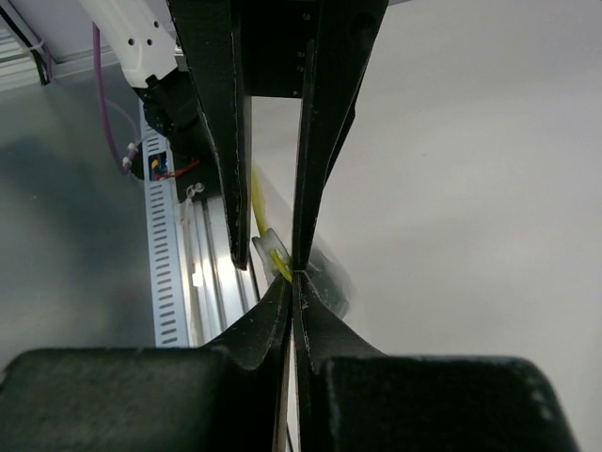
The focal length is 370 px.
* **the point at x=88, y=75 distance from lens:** 0.675 meters
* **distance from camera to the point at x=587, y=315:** 0.405 meters
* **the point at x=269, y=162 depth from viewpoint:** 0.545 meters
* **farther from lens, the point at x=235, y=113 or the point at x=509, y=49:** the point at x=509, y=49
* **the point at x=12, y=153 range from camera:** 0.600 meters
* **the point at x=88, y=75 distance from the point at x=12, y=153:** 0.194 meters
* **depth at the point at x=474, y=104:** 0.560 meters
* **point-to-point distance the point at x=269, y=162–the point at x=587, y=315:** 0.437 meters
